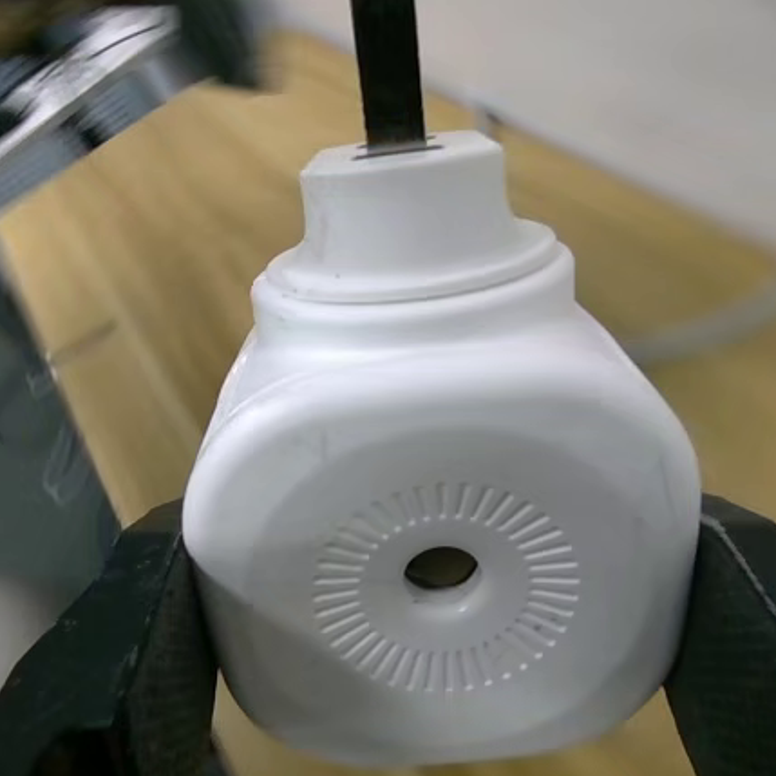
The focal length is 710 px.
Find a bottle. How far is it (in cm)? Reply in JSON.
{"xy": [444, 498], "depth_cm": 7.3}
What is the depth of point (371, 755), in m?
0.088
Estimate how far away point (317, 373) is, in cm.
7.2
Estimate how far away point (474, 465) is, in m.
0.071
